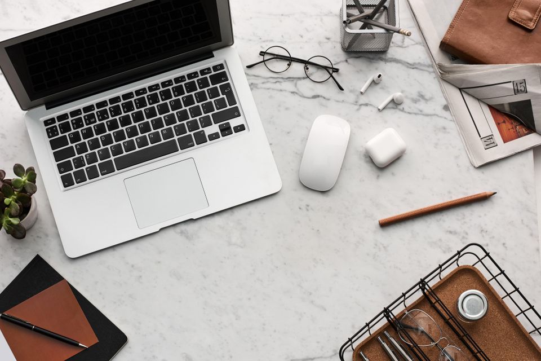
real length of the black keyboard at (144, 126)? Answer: 10.9 inches.
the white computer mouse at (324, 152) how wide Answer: 2.2 inches.
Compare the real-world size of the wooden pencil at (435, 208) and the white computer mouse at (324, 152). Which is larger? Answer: The wooden pencil.
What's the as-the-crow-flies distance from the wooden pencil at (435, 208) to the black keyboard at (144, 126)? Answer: 17.4 inches.
